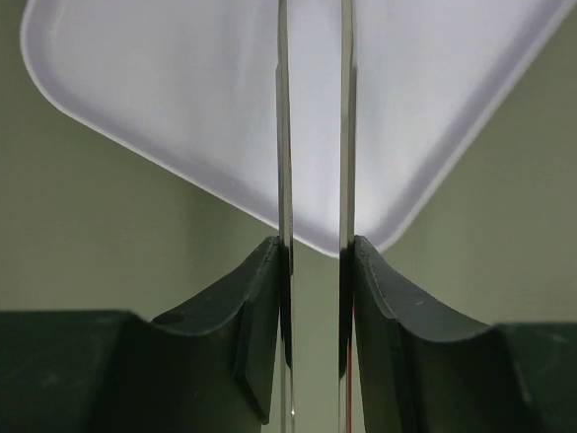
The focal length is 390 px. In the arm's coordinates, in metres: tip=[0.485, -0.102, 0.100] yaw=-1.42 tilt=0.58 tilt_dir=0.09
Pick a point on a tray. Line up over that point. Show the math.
Tray: pixel (154, 50)
Going straight down, the gripper lands at: (312, 191)
Gap right in the image ≈ -0.079 m
Gap up in the image ≈ 0.078 m
Image right, in the arm's axes = (cos(yaw), sin(yaw)) = (cos(-1.42), sin(-1.42)) = (0.150, -0.989)
Image up, in the arm's axes = (-sin(yaw), cos(yaw)) = (0.989, 0.150)
Move = gap right × image right + gap up × image up = -0.079 × (0.150, -0.989) + 0.078 × (0.989, 0.150) = (0.065, 0.090) m
Target = tip + move = (0.485, -0.102) + (0.065, 0.090) = (0.550, -0.012) m
Length of the move = √(0.065² + 0.090²) = 0.111 m
Lined up already (within 0.02 m)? 0.111 ≥ 0.02, so no
